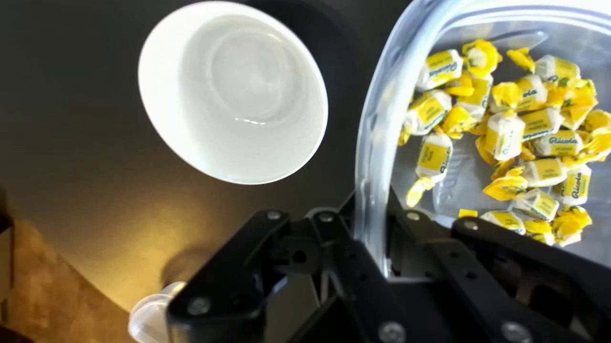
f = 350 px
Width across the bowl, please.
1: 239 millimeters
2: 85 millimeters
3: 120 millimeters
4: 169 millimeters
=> 4
